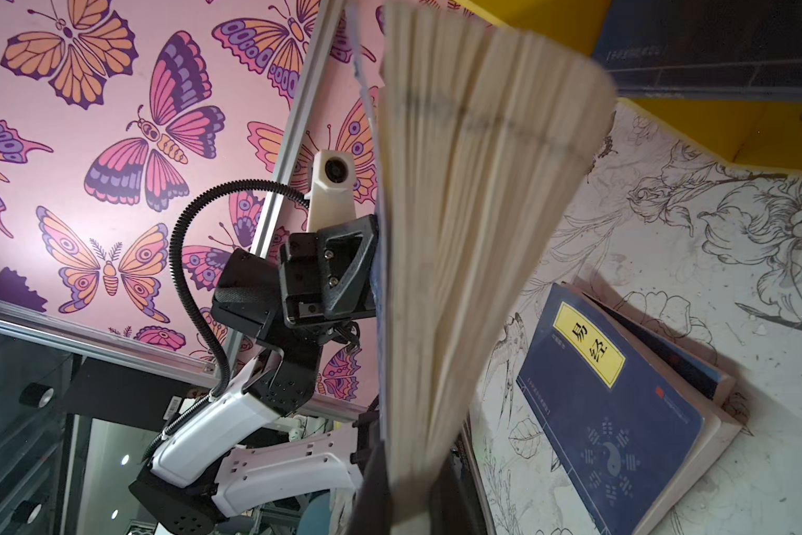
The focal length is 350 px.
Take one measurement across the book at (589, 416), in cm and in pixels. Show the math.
True size ≈ 18.3 cm
Edge pixels: (524, 361), (682, 495)
Size in pixels = √((682 - 524)² + (495 - 361)²) = 207 px
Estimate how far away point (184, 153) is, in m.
0.620
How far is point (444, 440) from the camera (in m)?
0.074
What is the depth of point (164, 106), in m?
0.590
